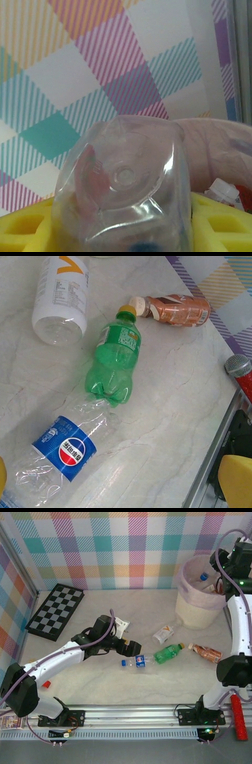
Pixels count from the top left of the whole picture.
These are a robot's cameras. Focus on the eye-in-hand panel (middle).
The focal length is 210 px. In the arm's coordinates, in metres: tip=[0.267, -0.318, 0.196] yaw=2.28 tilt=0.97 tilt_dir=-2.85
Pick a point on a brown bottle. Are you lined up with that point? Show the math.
Brown bottle: at (173, 309)
Where the gripper would land if it went straight down: (40, 473)
Offset right in the image ≈ 0.200 m
Offset up in the image ≈ 0.276 m
Image right, in the arm's axes = (cos(yaw), sin(yaw)) = (cos(2.28), sin(2.28)) = (-0.651, 0.759)
Image up, in the arm's axes = (-sin(yaw), cos(yaw)) = (-0.759, -0.651)
Move = offset right * image right + offset up * image up = 0.200 * (-0.651, 0.759) + 0.276 * (-0.759, -0.651) = (-0.340, -0.028) m
New position = tip + move = (0.267, -0.318) + (-0.340, -0.028) = (-0.073, -0.346) m
Distance to move = sqrt((-0.340)^2 + (-0.028)^2) = 0.341 m
Lined up (within 0.02 m)? 0.341 >= 0.02, so no
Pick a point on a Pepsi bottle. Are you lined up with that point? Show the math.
Pepsi bottle: at (62, 451)
Where the gripper would land if it went straight down: (40, 473)
Offset right in the image ≈ 0.016 m
Offset up in the image ≈ 0.019 m
Image right, in the arm's axes = (cos(yaw), sin(yaw)) = (cos(2.28), sin(2.28)) = (-0.651, 0.759)
Image up, in the arm's axes = (-sin(yaw), cos(yaw)) = (-0.759, -0.651)
Move = offset right * image right + offset up * image up = 0.016 * (-0.651, 0.759) + 0.019 * (-0.759, -0.651) = (-0.025, 0.000) m
New position = tip + move = (0.267, -0.318) + (-0.025, 0.000) = (0.242, -0.318) m
Distance to move = sqrt((-0.025)^2 + 0.000^2) = 0.025 m
Lined up (within 0.02 m)? 0.025 >= 0.02, so no
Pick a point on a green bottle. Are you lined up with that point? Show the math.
Green bottle: at (113, 359)
Where the gripper would land if it went straight down: (40, 473)
Offset right in the image ≈ 0.071 m
Offset up in the image ≈ 0.134 m
Image right, in the arm's axes = (cos(yaw), sin(yaw)) = (cos(2.28), sin(2.28)) = (-0.651, 0.759)
Image up, in the arm's axes = (-sin(yaw), cos(yaw)) = (-0.759, -0.651)
Move = offset right * image right + offset up * image up = 0.071 * (-0.651, 0.759) + 0.134 * (-0.759, -0.651) = (-0.148, -0.033) m
New position = tip + move = (0.267, -0.318) + (-0.148, -0.033) = (0.119, -0.351) m
Distance to move = sqrt((-0.148)^2 + (-0.033)^2) = 0.152 m
Lined up (within 0.02 m)? 0.152 >= 0.02, so no
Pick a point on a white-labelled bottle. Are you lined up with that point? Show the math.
White-labelled bottle: at (62, 294)
Where the gripper would land if it went straight down: (40, 473)
Offset right in the image ≈ -0.006 m (measured parallel to the ground, though from here the point appears right of the landing spot)
Offset up in the image ≈ 0.188 m
Image right, in the arm's axes = (cos(yaw), sin(yaw)) = (cos(2.28), sin(2.28)) = (-0.651, 0.759)
Image up, in the arm's axes = (-sin(yaw), cos(yaw)) = (-0.759, -0.651)
Move = offset right * image right + offset up * image up = -0.006 * (-0.651, 0.759) + 0.188 * (-0.759, -0.651) = (-0.139, -0.127) m
New position = tip + move = (0.267, -0.318) + (-0.139, -0.127) = (0.128, -0.445) m
Distance to move = sqrt((-0.139)^2 + (-0.127)^2) = 0.188 m
Lined up (within 0.02 m)? 0.188 >= 0.02, so no
